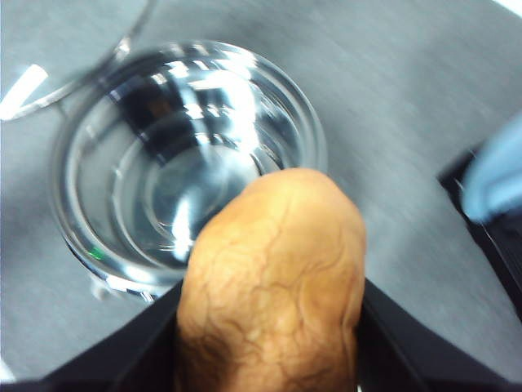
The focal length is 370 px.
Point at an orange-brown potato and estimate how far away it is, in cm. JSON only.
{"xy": [269, 310], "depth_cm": 7.9}
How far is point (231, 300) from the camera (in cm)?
8.1
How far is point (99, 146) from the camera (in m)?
0.362
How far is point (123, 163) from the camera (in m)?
0.405
